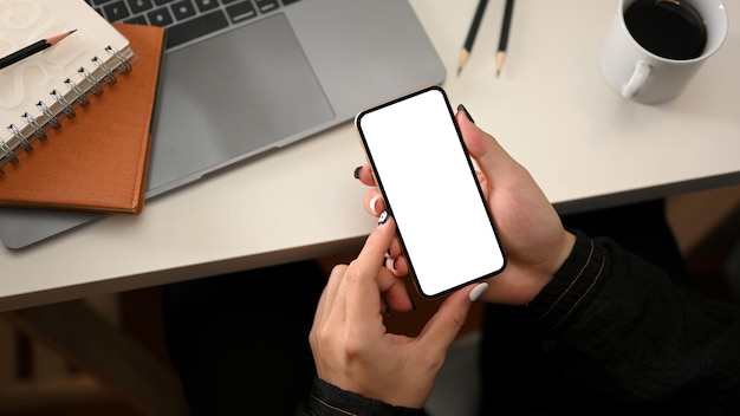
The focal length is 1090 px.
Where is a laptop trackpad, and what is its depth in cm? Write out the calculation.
Position in the image: (233, 101)
Edges: (150, 162), (302, 53)
Size in the image = √((302 - 150)² + (162 - 53)²) = 187 px
Actual size ≈ 13.3 cm
Distance = focal length × actual size / size in the image = 1090 × 13.3 / 187 = 77.5 cm
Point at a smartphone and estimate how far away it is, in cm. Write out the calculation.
Position in the image: (430, 190)
Edges: (397, 98), (466, 283)
Size in the image = √((466 - 397)² + (283 - 98)²) = 197 px
Actual size ≈ 13.1 cm
Distance = focal length × actual size / size in the image = 1090 × 13.1 / 197 = 72.5 cm
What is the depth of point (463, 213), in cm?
72.8
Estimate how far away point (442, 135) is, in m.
0.731
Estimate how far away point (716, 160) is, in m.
0.778
